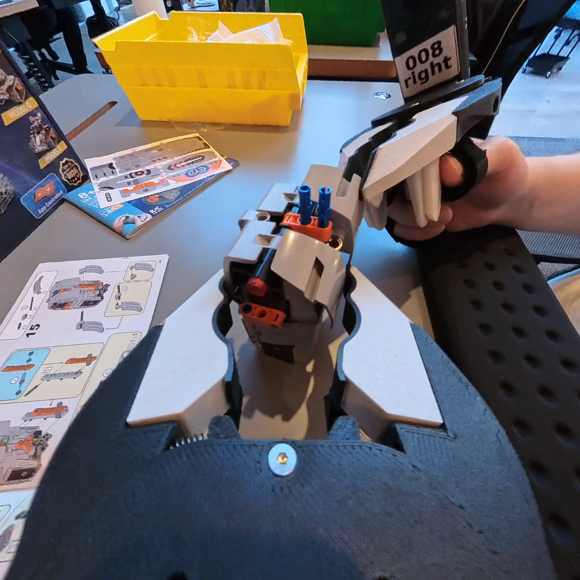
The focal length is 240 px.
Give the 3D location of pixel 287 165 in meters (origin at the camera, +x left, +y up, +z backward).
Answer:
(0.004, 0.179, -0.349)

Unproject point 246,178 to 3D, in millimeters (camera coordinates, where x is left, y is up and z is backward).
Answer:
(59, 150, -330)

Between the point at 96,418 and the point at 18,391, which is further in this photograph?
the point at 18,391

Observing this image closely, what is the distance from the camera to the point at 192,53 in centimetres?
34.1

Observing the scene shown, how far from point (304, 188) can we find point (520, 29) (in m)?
1.236

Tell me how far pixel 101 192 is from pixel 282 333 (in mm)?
320

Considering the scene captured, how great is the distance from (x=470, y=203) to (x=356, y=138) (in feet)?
0.360

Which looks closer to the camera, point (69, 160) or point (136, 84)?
point (69, 160)

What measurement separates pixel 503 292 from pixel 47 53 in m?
3.899

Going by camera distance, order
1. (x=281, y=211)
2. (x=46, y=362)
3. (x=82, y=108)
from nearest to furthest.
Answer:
1. (x=281, y=211)
2. (x=46, y=362)
3. (x=82, y=108)

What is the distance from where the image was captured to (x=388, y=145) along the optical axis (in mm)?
116

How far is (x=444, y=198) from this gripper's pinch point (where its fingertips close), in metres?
0.111

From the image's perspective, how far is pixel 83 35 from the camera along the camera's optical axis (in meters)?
2.603

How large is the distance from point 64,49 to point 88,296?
3.955 meters

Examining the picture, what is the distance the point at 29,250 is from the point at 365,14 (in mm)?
827

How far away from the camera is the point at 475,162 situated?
0.451 ft

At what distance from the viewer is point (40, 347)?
0.631 ft

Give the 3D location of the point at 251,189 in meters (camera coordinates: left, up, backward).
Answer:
(0.049, 0.130, -0.315)

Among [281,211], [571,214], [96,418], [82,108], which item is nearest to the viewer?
[96,418]

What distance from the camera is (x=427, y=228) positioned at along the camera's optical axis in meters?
0.193

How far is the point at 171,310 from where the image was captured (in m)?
0.215

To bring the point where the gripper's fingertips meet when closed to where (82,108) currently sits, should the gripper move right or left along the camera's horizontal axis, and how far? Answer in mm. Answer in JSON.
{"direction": "left", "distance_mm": 390}

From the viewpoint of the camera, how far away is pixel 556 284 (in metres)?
0.243

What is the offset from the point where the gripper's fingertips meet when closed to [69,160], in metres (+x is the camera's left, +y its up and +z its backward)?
(0.270, 0.144, -0.145)

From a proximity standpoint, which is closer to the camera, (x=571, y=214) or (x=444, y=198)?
(x=444, y=198)

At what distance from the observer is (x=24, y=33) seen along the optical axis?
1.342 m

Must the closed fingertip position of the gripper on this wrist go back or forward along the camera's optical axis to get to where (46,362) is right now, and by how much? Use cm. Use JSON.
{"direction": "forward", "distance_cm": 3.1}
